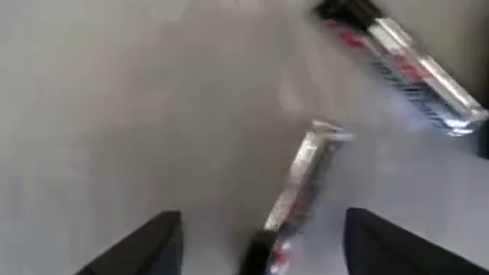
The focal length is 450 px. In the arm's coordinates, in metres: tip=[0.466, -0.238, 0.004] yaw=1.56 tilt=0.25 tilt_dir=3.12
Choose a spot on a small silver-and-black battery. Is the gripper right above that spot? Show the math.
Small silver-and-black battery: pixel (285, 211)
Where the gripper would land: (264, 234)
Offset right in the picture ≈ 0.004 m
Offset up in the picture ≈ 0.007 m
Picture right, in the arm's axes = (cos(yaw), sin(yaw)) = (cos(1.56), sin(1.56)) = (0.011, 1.000)
Picture up, in the arm's axes = (-sin(yaw), cos(yaw)) = (-1.000, 0.011)
Move = offset right * picture right + offset up * picture up = 0.004 * (0.011, 1.000) + 0.007 * (-1.000, 0.011) = (-0.007, 0.004) m
Target = tip + move = (0.466, -0.238) + (-0.007, 0.004) = (0.459, -0.234) m
Length of the move = sqrt((-0.007)^2 + 0.004^2) = 0.008 m
Lined up (within 0.02 m)? 0.008 < 0.02, so yes
